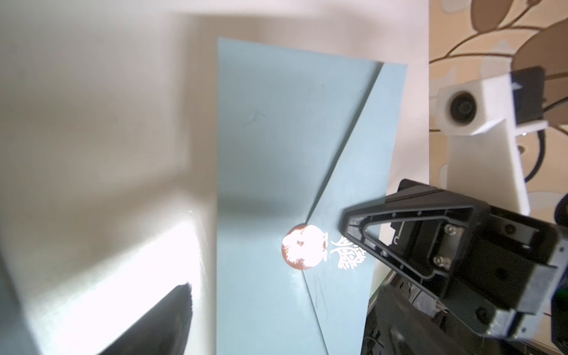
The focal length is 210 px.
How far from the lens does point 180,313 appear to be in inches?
3.32

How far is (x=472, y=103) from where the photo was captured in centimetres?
14.2

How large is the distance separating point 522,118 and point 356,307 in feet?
0.556

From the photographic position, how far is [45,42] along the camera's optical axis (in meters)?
0.091

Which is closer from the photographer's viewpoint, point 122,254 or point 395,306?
point 395,306

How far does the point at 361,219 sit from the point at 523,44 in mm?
472

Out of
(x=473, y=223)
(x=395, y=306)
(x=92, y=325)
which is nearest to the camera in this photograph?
(x=395, y=306)

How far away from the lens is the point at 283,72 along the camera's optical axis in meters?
0.119

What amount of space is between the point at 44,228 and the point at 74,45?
0.080 m

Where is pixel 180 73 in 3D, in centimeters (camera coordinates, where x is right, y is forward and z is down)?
(-6.2, 12.4, -5.8)

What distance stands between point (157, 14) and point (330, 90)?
0.104m

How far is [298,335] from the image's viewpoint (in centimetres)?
15.4

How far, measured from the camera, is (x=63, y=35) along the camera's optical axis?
9.4 cm

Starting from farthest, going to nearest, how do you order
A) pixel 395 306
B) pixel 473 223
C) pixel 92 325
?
1. pixel 473 223
2. pixel 92 325
3. pixel 395 306

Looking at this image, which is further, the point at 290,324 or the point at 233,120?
the point at 290,324

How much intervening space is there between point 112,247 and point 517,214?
242 millimetres

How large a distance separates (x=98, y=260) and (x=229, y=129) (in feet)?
0.309

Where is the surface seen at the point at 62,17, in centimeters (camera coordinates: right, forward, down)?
(-9.9, 9.3, -6.7)

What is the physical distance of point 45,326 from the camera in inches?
3.87

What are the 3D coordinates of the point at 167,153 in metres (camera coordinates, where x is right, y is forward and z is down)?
(-0.069, 0.124, -0.013)

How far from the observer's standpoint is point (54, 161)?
9.6cm

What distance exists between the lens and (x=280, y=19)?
165 millimetres

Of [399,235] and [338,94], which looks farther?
[399,235]
